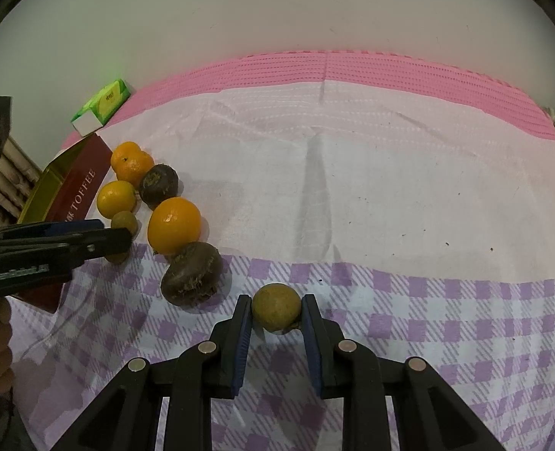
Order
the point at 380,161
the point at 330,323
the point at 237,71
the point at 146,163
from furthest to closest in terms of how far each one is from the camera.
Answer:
the point at 237,71 → the point at 146,163 → the point at 380,161 → the point at 330,323

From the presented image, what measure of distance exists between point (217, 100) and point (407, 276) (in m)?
0.287

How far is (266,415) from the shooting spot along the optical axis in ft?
0.299

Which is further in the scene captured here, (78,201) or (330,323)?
(78,201)

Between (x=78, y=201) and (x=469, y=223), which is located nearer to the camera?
(x=469, y=223)

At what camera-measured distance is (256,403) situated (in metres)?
0.095

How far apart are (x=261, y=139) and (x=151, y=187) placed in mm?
103

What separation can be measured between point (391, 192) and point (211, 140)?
6.73 inches

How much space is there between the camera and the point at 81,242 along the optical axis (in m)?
0.098

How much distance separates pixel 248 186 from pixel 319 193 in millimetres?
53

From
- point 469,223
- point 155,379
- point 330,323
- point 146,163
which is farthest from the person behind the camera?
point 146,163

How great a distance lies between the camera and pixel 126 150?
20.4 cm

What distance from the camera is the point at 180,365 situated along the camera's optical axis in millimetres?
63

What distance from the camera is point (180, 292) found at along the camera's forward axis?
0.354 ft

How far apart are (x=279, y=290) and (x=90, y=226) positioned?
0.162 metres

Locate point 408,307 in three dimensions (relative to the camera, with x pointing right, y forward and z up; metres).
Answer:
(0.072, 0.108, -0.044)

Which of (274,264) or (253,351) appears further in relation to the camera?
(274,264)

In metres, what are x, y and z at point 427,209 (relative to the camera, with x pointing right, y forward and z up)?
(0.102, 0.137, 0.012)

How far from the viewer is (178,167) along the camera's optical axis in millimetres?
206

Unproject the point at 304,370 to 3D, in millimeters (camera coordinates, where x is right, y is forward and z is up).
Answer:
(14, 102, -73)

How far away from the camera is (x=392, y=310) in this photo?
0.358 ft

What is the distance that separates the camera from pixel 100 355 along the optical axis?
0.119 meters

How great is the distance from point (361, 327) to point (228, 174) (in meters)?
0.146
